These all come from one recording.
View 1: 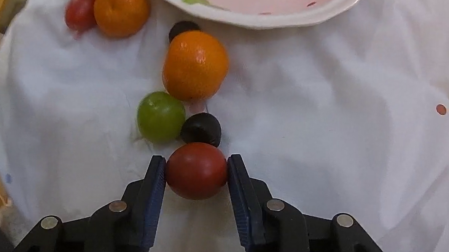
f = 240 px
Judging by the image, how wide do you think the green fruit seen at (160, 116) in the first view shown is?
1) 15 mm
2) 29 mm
2

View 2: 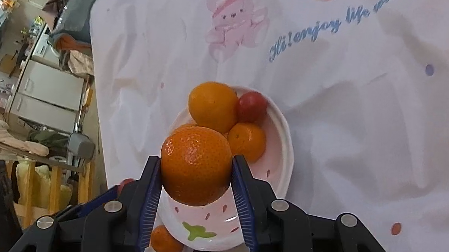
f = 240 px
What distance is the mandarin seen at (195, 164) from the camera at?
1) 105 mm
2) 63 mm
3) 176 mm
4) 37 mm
1

